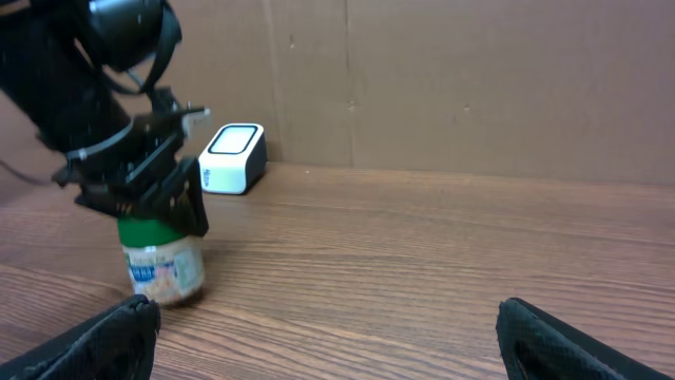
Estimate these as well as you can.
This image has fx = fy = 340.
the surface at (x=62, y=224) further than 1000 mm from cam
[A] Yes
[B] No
B

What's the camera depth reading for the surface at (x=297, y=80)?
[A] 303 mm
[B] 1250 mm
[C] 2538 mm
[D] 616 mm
D

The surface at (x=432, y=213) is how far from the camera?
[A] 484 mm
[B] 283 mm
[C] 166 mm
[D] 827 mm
A

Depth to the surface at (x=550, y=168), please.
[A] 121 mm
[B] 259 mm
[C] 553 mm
C

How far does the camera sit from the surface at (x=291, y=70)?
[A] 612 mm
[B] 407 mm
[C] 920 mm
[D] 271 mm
A

